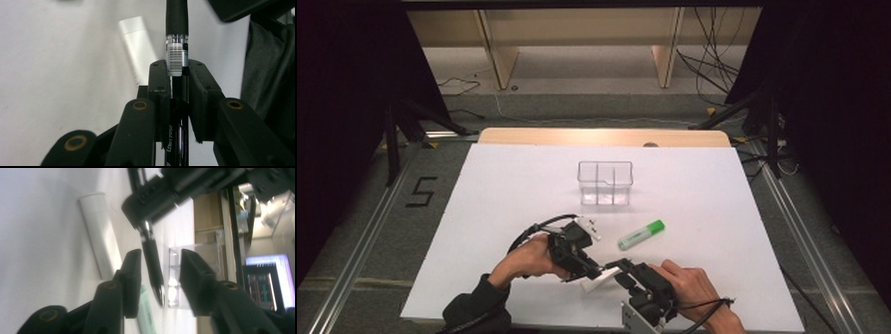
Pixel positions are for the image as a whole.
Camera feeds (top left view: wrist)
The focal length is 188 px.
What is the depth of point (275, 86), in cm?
28.6
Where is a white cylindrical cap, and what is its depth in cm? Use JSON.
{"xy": [139, 45], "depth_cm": 14.1}
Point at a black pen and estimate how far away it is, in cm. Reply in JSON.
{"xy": [176, 10], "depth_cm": 8.9}
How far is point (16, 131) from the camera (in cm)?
12.6
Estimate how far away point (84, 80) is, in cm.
14.5
